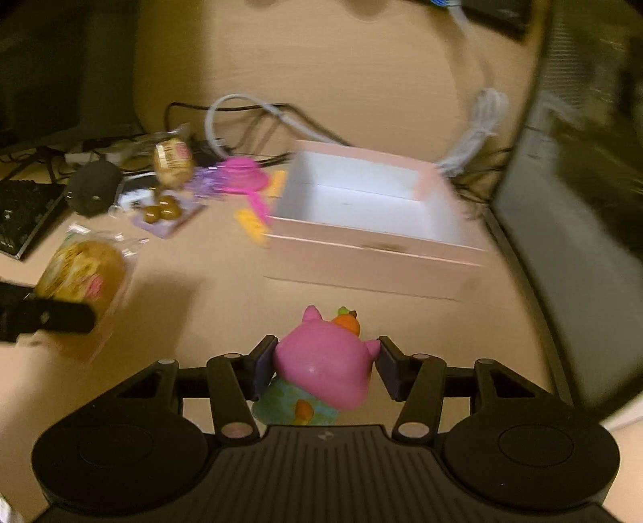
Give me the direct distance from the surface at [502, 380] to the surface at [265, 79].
18.3 inches.
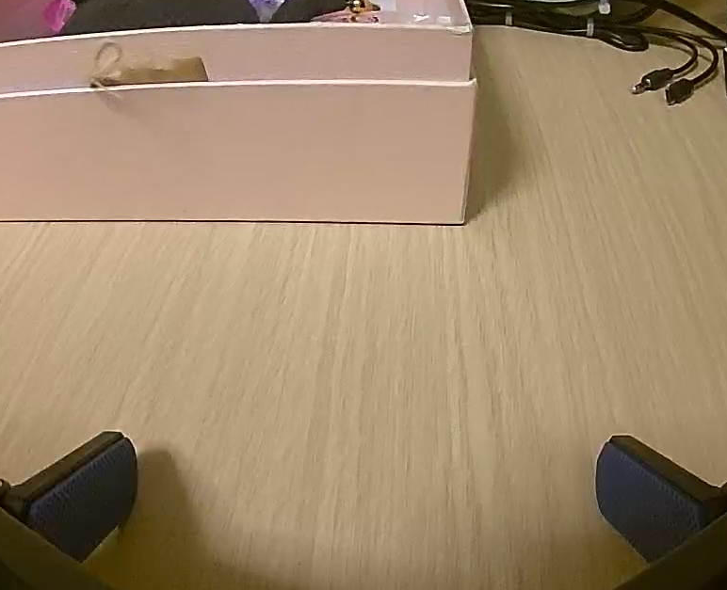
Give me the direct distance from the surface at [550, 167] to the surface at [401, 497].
6.1 inches.
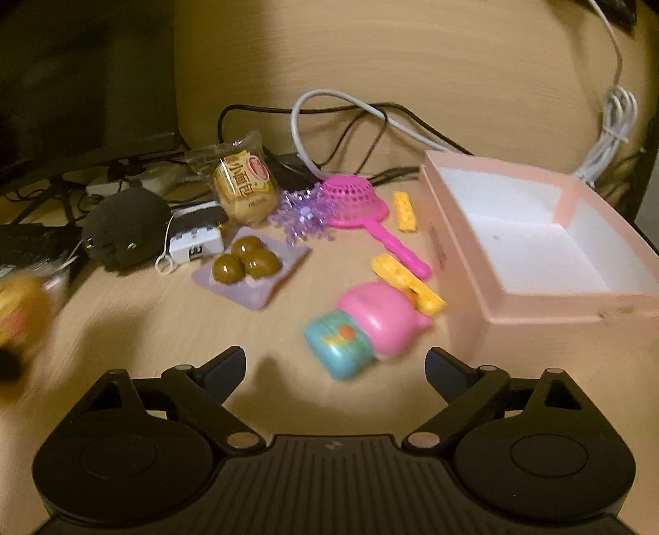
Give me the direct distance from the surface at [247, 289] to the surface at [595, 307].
9.3 inches.
